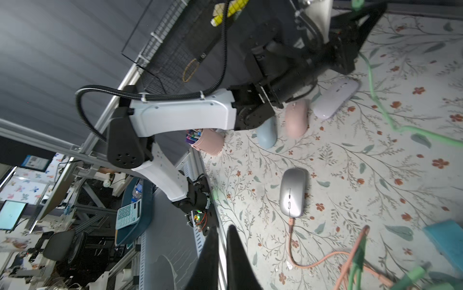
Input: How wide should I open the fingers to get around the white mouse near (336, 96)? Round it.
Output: about 6 cm
